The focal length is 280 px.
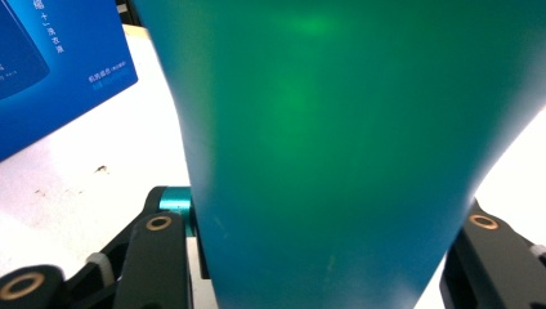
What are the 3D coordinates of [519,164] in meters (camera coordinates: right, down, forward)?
(0.210, 0.008, 0.236)

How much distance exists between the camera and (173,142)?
0.25 m

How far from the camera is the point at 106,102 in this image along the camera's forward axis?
0.30 m

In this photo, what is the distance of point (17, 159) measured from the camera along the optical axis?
0.23m

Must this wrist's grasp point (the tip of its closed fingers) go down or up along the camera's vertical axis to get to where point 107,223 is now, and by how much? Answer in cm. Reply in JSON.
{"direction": "down", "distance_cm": 3.9}

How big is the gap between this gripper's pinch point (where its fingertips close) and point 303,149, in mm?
66

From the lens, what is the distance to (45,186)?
0.683 feet

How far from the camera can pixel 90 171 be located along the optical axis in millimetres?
220

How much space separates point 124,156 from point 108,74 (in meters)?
0.12

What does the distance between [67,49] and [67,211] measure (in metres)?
0.15

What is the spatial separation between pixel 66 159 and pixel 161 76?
6.27 inches

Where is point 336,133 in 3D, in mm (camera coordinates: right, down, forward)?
(10, -3, 44)

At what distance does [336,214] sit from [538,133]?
33.2 cm

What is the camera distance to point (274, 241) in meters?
0.06

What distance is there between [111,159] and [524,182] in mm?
336

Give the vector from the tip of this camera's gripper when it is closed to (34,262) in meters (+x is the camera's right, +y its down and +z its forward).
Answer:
(-0.149, 0.057, 0.051)

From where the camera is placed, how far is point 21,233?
0.583 feet

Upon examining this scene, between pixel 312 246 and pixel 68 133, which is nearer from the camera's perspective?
pixel 312 246

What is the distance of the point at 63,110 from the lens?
0.26 meters

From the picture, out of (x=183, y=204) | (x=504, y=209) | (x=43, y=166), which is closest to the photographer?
(x=183, y=204)

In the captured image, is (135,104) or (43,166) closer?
(43,166)

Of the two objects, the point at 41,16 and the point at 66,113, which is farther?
the point at 66,113

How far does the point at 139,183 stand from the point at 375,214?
0.20 meters

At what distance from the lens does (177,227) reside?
0.07 m

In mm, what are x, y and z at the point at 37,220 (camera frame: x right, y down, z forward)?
(-156, 44, 185)

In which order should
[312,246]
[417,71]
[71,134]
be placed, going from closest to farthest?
[417,71] → [312,246] → [71,134]

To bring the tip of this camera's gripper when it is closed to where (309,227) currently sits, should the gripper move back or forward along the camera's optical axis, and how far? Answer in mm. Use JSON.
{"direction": "back", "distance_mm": 56}
